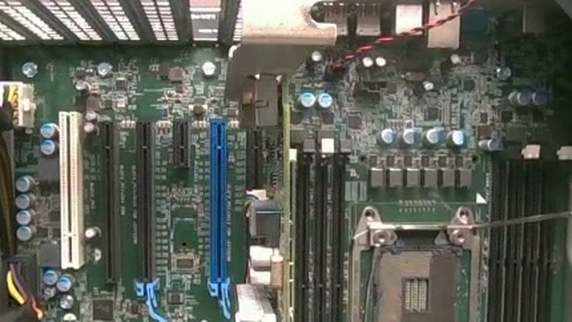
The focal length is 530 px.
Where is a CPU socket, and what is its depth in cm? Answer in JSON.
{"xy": [415, 292], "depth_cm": 30.5}
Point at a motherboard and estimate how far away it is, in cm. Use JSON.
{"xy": [164, 213], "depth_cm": 29.9}
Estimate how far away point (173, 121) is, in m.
0.288
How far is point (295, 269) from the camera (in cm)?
30.0
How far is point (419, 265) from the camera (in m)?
0.304
